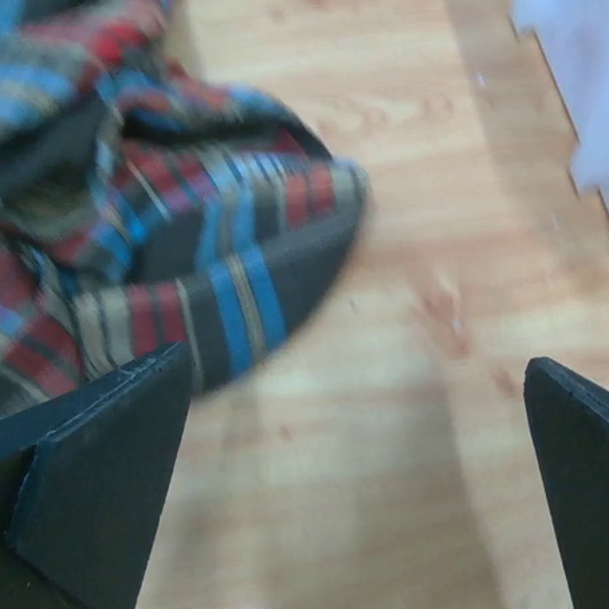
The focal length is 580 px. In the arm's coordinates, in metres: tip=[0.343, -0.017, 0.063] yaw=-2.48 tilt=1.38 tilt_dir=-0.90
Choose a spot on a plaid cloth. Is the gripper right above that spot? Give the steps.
Plaid cloth: pixel (65, 207)
Where the gripper would land: (366, 420)
Error right in the image ≈ -0.095 m
Error up in the image ≈ 0.057 m
Image right, in the arm's axes = (cos(yaw), sin(yaw)) = (cos(-2.48), sin(-2.48)) = (-0.789, -0.614)
Image up, in the arm's axes = (-sin(yaw), cos(yaw)) = (0.614, -0.789)
Move = error right · image right + error up · image up = -0.095 · (-0.789, -0.614) + 0.057 · (0.614, -0.789) = (0.110, 0.013) m
Goal = tip + move = (0.343, -0.017) + (0.110, 0.013) = (0.453, -0.004) m
Distance to move = √(0.110² + 0.013²) = 0.111 m
Lined up (within 0.02 m)? 0.111 ≥ 0.02, so no
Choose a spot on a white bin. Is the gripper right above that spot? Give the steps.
White bin: pixel (601, 15)
Where the gripper would land: (366, 420)
Error right in the image ≈ 0.083 m
Error up in the image ≈ 0.126 m
Image right, in the arm's axes = (cos(yaw), sin(yaw)) = (cos(-2.48), sin(-2.48)) = (-0.789, -0.614)
Image up, in the arm's axes = (-sin(yaw), cos(yaw)) = (0.614, -0.789)
Move = error right · image right + error up · image up = 0.083 · (-0.789, -0.614) + 0.126 · (0.614, -0.789) = (0.012, -0.150) m
Goal = tip + move = (0.343, -0.017) + (0.012, -0.150) = (0.355, -0.167) m
Distance to move = √(0.012² + (-0.150)²) = 0.150 m
Lined up (within 0.02 m)? 0.150 ≥ 0.02, so no
